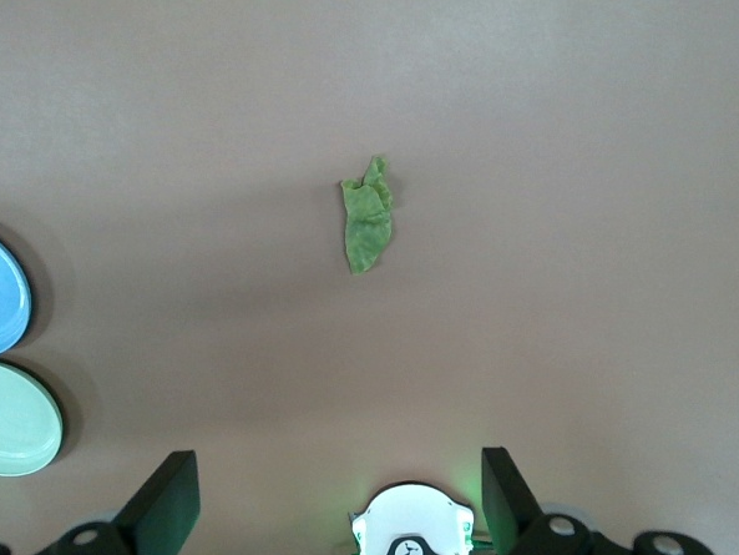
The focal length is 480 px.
Please give distance of the surface at <663, 252> from the surface at <538, 518>.
A: 834 millimeters
B: 575 millimeters
C: 397 millimeters
D: 1210 millimeters
B
Please give distance of the surface at <627, 410> from the surface at <130, 208>.
A: 383 millimeters
B: 710 millimeters
B
Please give distance of the surface at <581, 428> from the surface at <364, 265>.
A: 851 millimeters
B: 178 millimeters
C: 82 millimeters
D: 389 millimeters
D
nearer the camera? the surface at <538, 518> or the surface at <627, 410>
A: the surface at <627, 410>
B: the surface at <538, 518>
B
the camera and the surface at <663, 252> more than 330 millimeters apart?
A: Yes
B: No
A
Which object, the surface at <130, 208> or the surface at <403, 36>, has more distance to the camera?
A: the surface at <130, 208>
B: the surface at <403, 36>
A
